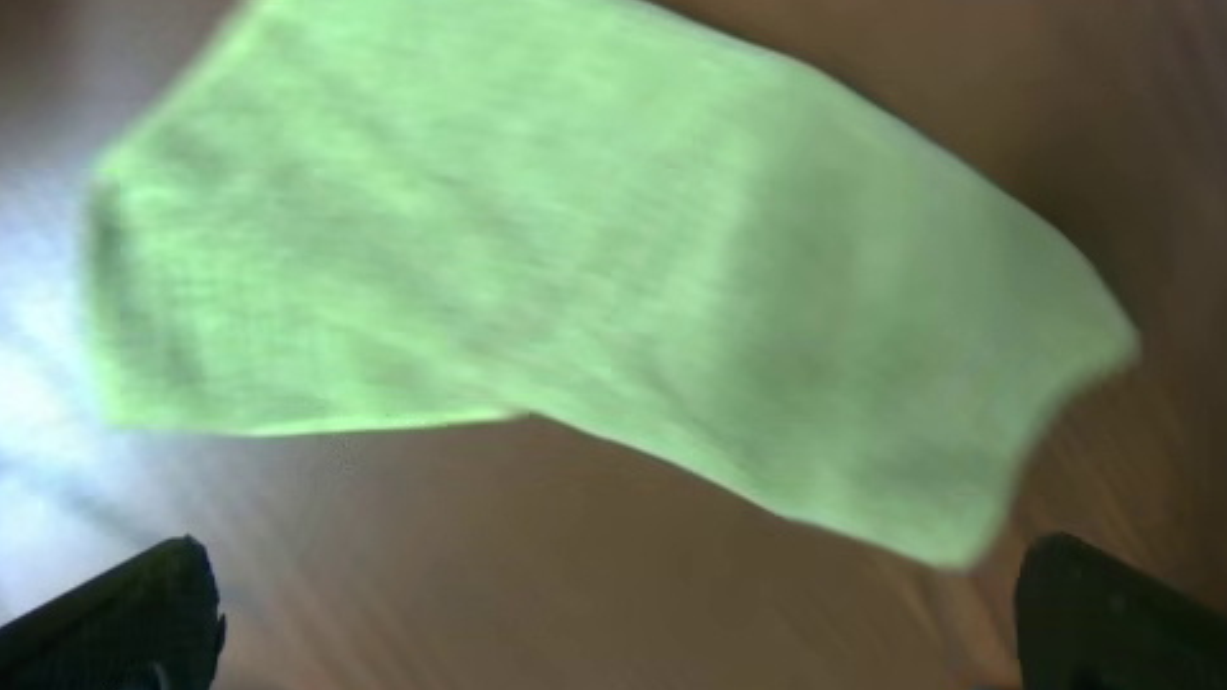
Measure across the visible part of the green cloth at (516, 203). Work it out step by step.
Physical size: about 35.4 cm
Edges: (126, 137), (1116, 307)
Size in pixels = sqrt((1116 - 126)^2 + (307 - 137)^2) = 1004 px
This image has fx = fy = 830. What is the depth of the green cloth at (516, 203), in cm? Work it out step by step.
Depth = focal length * physical size / size in pixels = 830 * 35.4 / 1004 = 29.3 cm
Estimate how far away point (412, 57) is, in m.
0.271
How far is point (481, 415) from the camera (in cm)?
28.4
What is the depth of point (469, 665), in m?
0.292
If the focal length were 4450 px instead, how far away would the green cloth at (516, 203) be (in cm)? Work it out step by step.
Depth = focal length * physical size / size in pixels = 4450 * 35.4 / 1004 = 156.9 cm
